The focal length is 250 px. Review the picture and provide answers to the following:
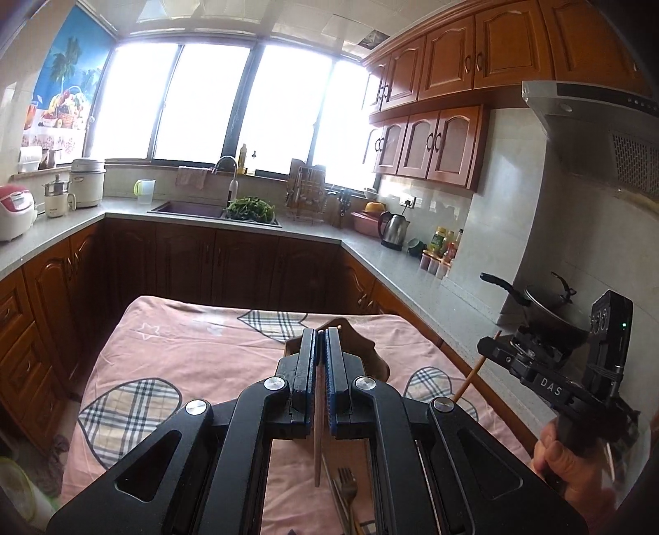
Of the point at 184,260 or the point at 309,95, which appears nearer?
the point at 184,260

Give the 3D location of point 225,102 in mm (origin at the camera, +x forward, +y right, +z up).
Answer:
(1598, -729, 1329)

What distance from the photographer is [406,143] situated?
132.8 cm

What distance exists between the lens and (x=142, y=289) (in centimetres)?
123.6

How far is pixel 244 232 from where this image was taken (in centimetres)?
130.6

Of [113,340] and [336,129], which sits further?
[336,129]

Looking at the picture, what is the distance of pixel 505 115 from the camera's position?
70.1 cm

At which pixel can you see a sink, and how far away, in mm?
(198, 208), 1509 mm

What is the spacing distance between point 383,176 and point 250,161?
3.785ft

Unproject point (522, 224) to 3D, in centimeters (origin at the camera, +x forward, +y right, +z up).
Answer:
(69.0, 74.8, 16.7)

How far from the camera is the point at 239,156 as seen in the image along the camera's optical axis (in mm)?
1636

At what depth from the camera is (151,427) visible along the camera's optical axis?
0.26 meters

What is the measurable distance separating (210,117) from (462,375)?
2195 millimetres

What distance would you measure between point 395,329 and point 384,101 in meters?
1.46

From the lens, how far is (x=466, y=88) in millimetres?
722

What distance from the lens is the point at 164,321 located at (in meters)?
0.50

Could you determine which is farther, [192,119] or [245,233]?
[192,119]

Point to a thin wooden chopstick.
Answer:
[318, 457]

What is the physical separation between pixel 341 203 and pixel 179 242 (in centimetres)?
111.7

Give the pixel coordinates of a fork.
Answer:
(348, 490)
